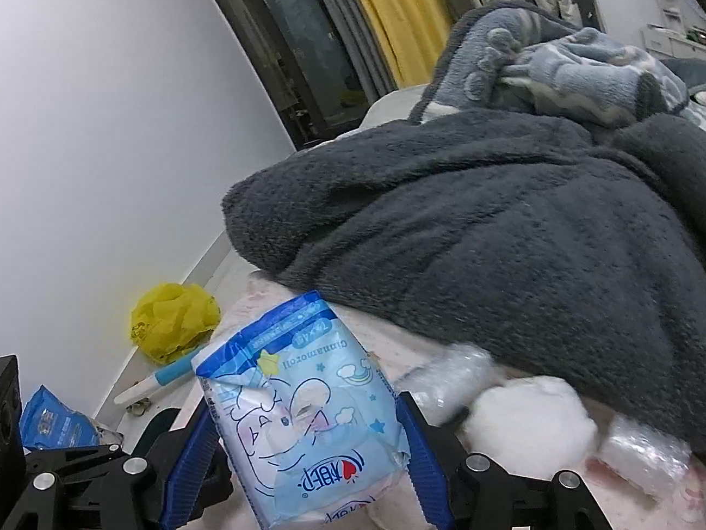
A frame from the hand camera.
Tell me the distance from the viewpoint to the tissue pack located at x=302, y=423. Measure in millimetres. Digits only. 98
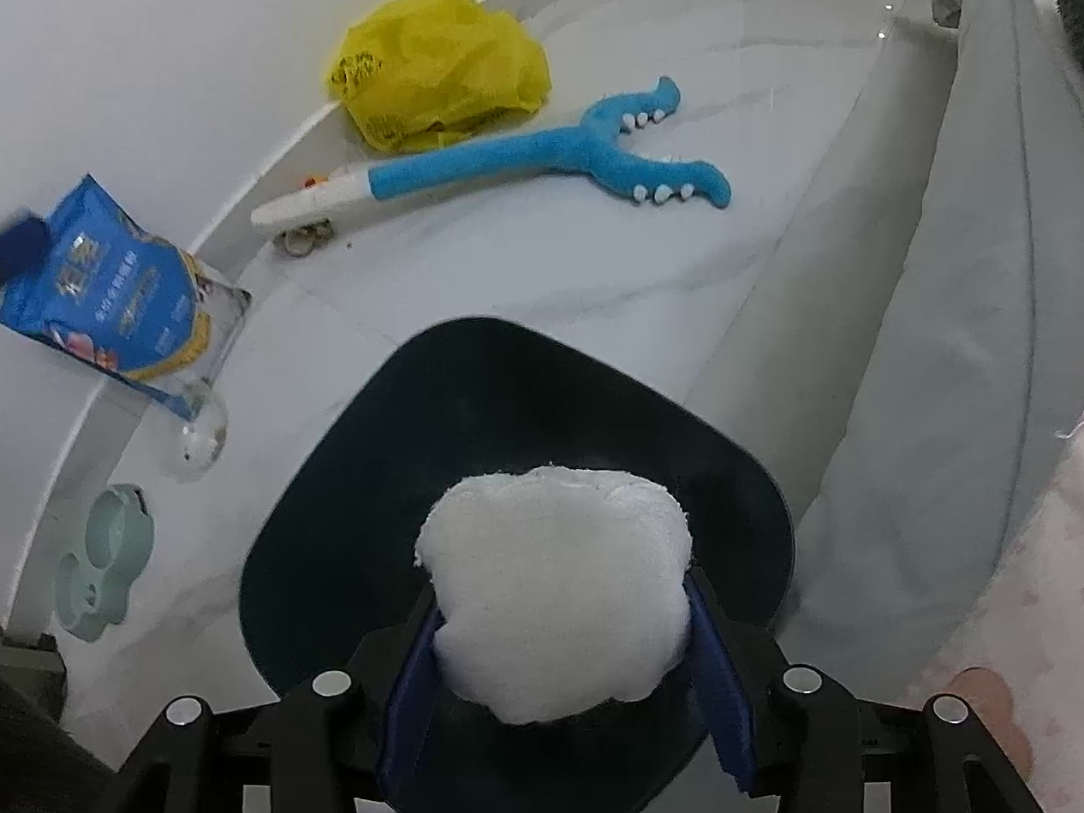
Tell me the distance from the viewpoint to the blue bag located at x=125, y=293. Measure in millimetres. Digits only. 474
